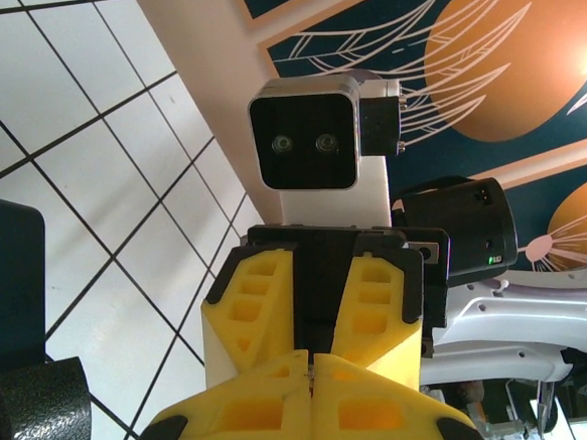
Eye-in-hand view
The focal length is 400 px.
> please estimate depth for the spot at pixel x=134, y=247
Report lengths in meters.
0.375 m
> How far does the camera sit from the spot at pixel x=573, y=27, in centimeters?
51.6 cm
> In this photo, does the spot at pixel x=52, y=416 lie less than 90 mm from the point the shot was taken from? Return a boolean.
false
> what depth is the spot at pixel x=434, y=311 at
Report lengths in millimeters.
177 mm
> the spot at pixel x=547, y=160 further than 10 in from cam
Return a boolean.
true
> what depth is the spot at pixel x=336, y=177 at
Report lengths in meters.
0.167 m
